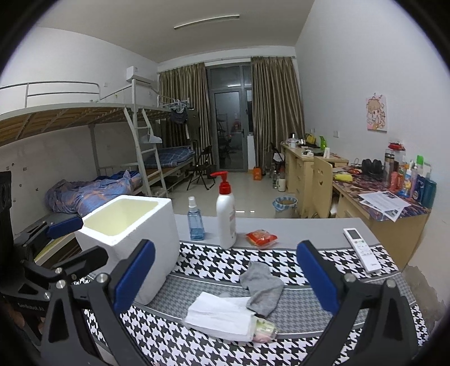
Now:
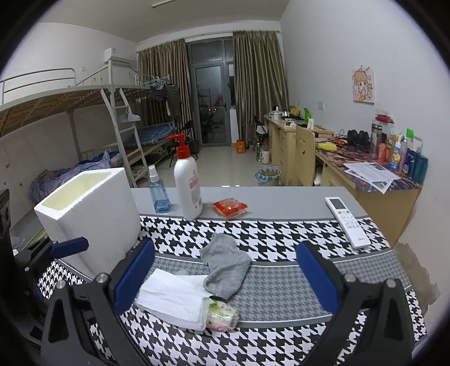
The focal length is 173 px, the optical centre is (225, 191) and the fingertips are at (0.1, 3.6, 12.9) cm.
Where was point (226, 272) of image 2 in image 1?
[265, 294]
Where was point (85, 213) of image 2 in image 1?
[137, 240]
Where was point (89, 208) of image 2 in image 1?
[141, 236]
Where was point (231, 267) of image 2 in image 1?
[269, 290]
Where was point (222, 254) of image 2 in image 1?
[258, 279]
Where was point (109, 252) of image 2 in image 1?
[154, 276]
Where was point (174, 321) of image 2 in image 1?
[224, 335]
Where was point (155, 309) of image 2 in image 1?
[204, 326]
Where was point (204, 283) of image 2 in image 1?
[247, 303]
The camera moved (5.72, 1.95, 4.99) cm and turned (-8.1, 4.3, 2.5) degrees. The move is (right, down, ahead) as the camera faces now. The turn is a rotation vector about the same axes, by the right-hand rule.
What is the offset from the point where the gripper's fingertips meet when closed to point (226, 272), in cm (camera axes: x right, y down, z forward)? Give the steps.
Same point in image 1: (265, 294)
Lens distortion: too large to triangulate
Depth by eye ≈ 25.7 cm
Right of the camera ≈ 0.2 cm
Down from the camera ≈ 12.9 cm
Offset = (right, down, depth) - fingertips = (0.2, 12.9, 25.7) - (0.1, 3.6, 12.9) = (0.1, 9.3, 12.8) cm
Between the fingers? no
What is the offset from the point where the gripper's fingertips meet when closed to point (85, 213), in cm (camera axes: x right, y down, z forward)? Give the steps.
Same point in image 1: (137, 240)
Lens distortion: too large to triangulate
Depth by eye ≈ 20.4 cm
Right of the camera ≈ -22.1 cm
Down from the camera ≈ 3.4 cm
Offset = (right, down, depth) - fingertips = (-22.1, 3.4, 20.4) - (0.1, 3.6, 12.9) = (-22.2, -0.2, 7.5) cm
Between the fingers? no
